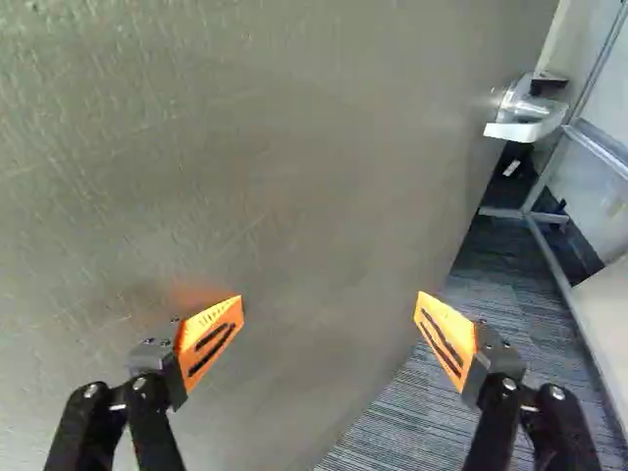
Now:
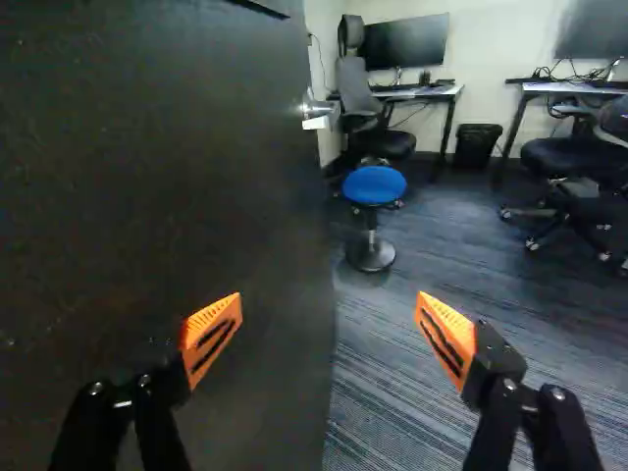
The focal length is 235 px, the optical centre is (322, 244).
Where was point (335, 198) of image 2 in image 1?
hidden
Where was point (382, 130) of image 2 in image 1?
hidden
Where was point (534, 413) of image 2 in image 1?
on the gripper
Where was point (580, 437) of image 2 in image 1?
on the gripper
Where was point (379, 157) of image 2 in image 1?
hidden
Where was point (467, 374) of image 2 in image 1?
on the gripper
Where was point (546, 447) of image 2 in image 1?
on the gripper
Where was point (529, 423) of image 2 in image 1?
on the gripper
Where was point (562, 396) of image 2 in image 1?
on the gripper
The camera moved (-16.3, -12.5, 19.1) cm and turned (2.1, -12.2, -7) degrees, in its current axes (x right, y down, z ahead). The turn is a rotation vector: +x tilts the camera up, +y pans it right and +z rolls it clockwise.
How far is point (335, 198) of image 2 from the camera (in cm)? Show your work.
Match in image 1: hidden, so can't triangulate
Depth ≈ 217.2 cm
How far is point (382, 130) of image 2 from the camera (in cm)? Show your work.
Match in image 1: hidden, so can't triangulate
Depth ≈ 191.7 cm
